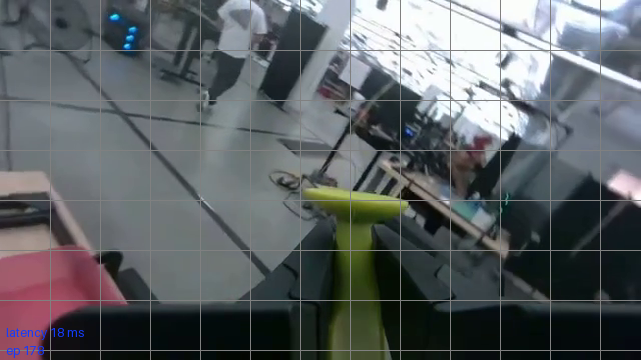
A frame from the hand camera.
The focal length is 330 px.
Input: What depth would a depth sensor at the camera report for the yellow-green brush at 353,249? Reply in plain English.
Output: 0.09 m or so.
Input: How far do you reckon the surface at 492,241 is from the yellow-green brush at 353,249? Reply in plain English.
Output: About 2.88 m, straight-line.
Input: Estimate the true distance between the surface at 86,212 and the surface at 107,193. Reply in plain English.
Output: My estimate is 0.27 m.
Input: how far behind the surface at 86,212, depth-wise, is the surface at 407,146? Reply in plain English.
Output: Roughly 1.37 m farther from the camera.
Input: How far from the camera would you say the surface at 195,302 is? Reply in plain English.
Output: The camera is 1.87 m from the surface at 195,302.
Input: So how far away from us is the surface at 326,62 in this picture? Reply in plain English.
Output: Roughly 5.13 m from the viewpoint.
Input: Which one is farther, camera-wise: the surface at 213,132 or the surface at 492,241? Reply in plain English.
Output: The surface at 213,132 sits farther back.
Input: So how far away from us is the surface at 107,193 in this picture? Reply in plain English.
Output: Somewhere near 2.27 m.
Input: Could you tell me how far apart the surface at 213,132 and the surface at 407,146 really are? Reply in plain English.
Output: About 2.38 m apart.
